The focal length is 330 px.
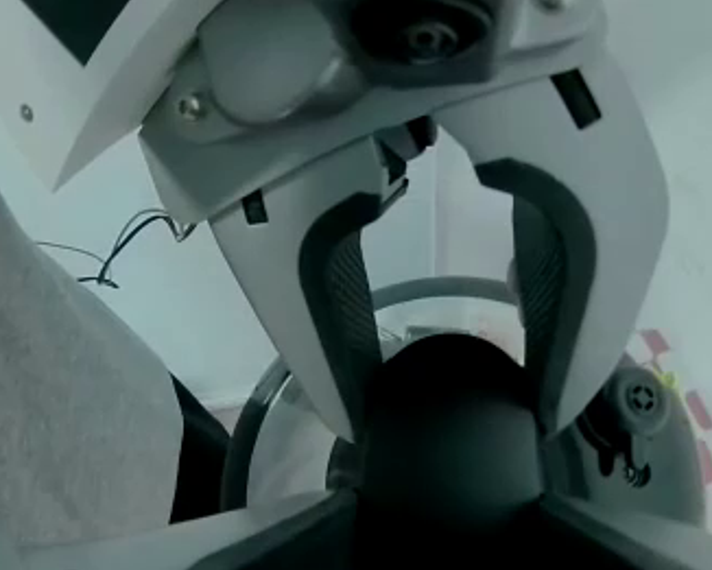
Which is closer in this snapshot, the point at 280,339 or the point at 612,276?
the point at 612,276

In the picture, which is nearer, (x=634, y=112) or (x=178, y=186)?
(x=634, y=112)

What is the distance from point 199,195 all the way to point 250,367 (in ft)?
3.70

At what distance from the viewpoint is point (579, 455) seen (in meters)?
0.09

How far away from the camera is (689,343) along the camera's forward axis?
31.6 cm

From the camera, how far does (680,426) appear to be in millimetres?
85

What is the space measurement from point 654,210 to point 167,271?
934mm

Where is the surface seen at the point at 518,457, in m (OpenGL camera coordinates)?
(0.044, -0.049, -0.076)

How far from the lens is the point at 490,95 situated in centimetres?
6.9

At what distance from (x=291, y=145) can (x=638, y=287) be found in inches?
4.05

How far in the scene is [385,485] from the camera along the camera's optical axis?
8.2 centimetres

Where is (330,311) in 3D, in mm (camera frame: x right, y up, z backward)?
(-8, -8, -108)

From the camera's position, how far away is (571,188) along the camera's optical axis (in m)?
0.07

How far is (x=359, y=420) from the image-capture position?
0.354 feet

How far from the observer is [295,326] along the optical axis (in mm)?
108

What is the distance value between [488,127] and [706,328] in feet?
1.62

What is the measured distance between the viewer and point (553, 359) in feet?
0.29

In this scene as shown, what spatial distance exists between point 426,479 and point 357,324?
0.06m

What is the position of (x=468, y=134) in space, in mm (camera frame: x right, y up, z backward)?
(25, 37, -74)

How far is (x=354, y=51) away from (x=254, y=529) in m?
0.10

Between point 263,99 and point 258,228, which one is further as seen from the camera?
point 258,228
